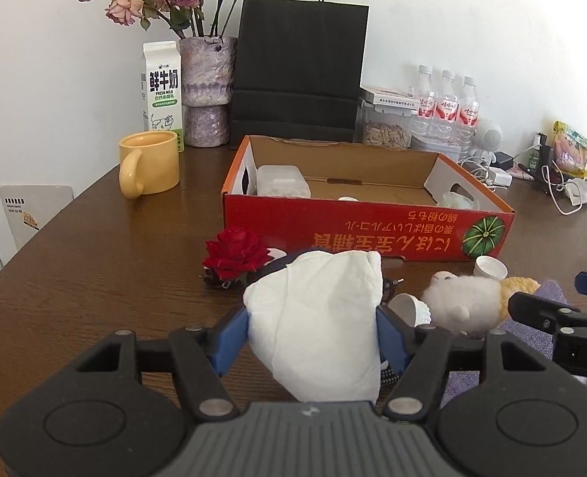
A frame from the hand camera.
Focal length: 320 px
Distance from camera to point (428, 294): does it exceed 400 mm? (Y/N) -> N
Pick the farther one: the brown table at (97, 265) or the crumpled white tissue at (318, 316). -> the brown table
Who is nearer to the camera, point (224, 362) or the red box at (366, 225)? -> point (224, 362)
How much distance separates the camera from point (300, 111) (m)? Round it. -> 0.61 m
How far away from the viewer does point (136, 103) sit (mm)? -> 702 mm
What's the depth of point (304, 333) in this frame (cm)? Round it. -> 13 cm
